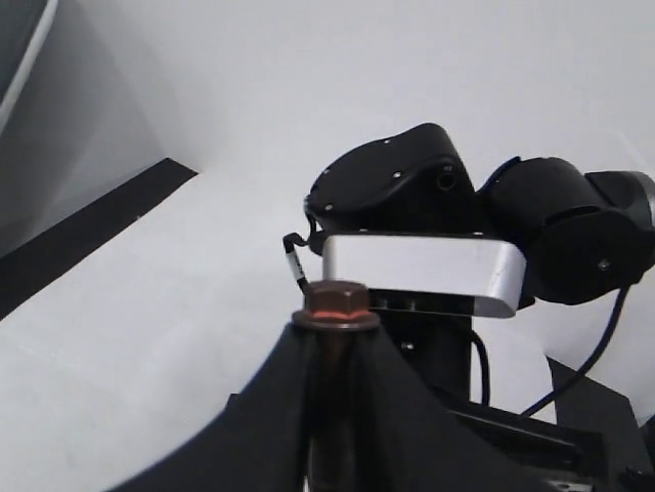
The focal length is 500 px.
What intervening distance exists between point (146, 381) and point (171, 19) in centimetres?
43.2

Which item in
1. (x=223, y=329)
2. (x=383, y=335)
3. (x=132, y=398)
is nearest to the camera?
(x=383, y=335)

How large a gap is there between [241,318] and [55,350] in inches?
7.00

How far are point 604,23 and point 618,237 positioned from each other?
14.95 inches

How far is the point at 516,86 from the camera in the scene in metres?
0.56

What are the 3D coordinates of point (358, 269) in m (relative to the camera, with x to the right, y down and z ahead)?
(0.011, 0.017, 0.186)

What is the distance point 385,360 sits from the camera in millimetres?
96

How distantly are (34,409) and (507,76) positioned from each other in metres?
0.55

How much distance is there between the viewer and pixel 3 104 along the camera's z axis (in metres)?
0.48

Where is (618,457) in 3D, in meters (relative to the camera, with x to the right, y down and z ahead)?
(0.353, 0.283, 0.618)

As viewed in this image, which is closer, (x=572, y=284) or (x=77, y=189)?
(x=572, y=284)

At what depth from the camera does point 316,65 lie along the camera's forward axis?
0.61 m

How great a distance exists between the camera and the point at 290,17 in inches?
23.20

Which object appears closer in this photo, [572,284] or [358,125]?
[572,284]

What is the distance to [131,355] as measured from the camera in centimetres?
46.0

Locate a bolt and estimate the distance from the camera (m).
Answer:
(335, 309), 0.105 m

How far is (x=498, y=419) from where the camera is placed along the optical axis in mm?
193

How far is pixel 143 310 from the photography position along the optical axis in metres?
0.51
